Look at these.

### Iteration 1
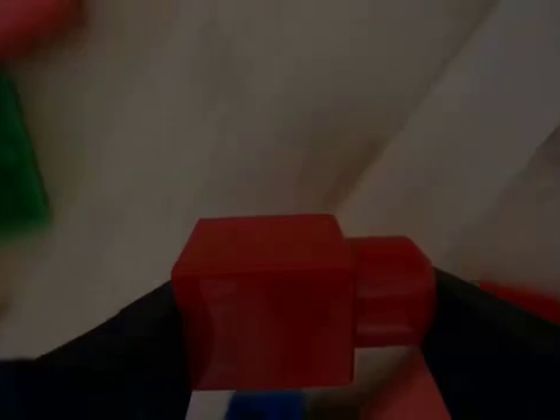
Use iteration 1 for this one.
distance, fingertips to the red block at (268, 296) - 0.03 metres

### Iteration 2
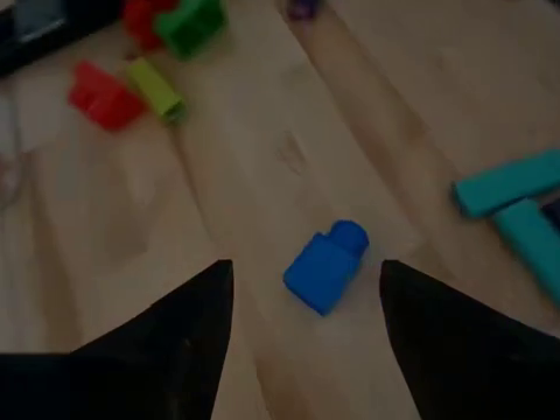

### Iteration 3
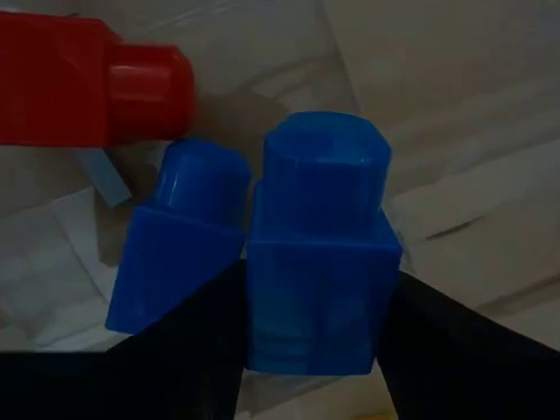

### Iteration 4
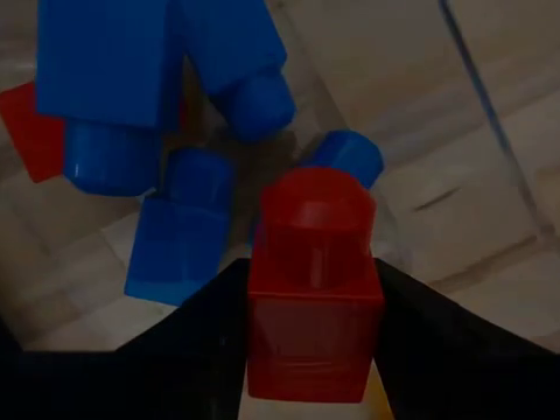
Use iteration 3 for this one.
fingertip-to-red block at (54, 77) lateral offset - left 0.07 metres
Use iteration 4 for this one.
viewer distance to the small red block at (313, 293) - 0.08 metres
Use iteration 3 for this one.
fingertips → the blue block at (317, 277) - 0.03 metres
